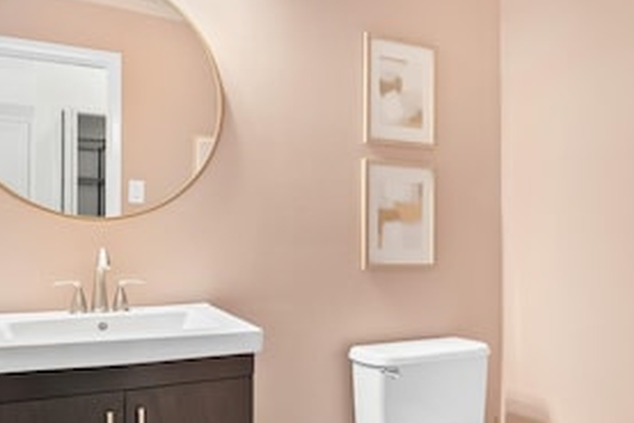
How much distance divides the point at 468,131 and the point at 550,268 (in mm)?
630

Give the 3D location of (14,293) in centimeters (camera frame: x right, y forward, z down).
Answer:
(-83, 170, 23)

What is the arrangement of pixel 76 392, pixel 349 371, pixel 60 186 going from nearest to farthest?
1. pixel 76 392
2. pixel 60 186
3. pixel 349 371

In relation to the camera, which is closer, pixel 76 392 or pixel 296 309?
pixel 76 392

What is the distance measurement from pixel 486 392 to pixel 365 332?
54 cm

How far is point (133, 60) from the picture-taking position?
1873mm

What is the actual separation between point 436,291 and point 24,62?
5.16 feet

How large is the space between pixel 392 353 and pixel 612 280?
78 cm

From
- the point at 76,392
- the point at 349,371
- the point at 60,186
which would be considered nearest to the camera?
the point at 76,392

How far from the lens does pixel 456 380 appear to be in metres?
2.02

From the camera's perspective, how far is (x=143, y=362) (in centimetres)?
134

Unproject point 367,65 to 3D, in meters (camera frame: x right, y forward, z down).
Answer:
(0.19, 2.20, -0.52)

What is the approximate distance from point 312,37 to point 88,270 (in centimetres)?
107

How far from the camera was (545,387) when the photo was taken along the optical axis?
2.19 meters

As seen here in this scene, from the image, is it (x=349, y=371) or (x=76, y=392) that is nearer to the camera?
(x=76, y=392)

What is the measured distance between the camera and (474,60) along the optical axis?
243cm

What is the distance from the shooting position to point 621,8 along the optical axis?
199 cm

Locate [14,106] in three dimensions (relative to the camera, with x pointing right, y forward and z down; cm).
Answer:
(-84, 175, -29)

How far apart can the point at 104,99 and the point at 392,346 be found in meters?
1.24

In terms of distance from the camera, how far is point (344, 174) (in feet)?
7.06

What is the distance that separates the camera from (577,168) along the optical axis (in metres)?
2.12

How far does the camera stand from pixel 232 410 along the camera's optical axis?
1422mm
